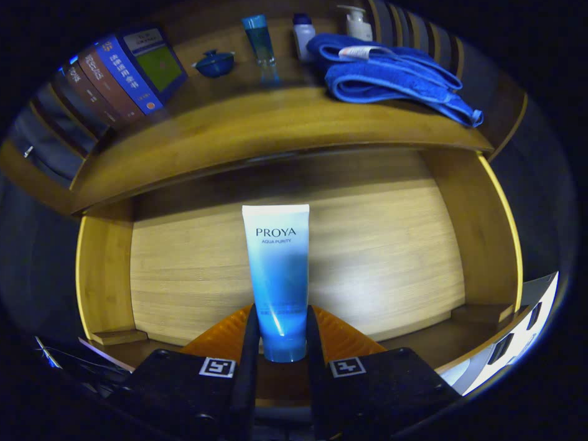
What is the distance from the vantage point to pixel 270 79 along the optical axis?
0.211 meters

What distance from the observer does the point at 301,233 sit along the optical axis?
0.114m

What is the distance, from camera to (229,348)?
0.257 ft

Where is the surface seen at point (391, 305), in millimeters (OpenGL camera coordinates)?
(117, -113, -201)

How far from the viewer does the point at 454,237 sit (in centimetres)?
22.0

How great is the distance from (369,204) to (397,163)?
3.91 inches

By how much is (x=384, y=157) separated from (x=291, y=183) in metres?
0.149

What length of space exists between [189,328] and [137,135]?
315 mm

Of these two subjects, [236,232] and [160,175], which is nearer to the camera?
[160,175]

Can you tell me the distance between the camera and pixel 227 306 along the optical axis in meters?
0.214

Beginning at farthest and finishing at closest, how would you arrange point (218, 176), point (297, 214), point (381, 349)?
1. point (218, 176)
2. point (297, 214)
3. point (381, 349)

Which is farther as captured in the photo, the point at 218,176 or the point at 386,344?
the point at 218,176

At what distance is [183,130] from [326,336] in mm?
248

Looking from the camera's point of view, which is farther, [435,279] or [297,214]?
[435,279]

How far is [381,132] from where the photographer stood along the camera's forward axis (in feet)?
0.486

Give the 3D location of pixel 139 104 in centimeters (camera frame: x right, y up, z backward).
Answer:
(-23.8, 21.7, -19.5)

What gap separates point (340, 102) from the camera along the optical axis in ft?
0.550

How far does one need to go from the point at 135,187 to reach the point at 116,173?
2.55 inches

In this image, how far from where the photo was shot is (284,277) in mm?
115

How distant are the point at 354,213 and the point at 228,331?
7.95 inches

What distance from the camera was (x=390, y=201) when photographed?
24.5 centimetres

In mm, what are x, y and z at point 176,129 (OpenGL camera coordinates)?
(-133, 123, -184)

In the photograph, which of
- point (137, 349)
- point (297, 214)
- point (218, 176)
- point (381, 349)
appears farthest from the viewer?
point (218, 176)
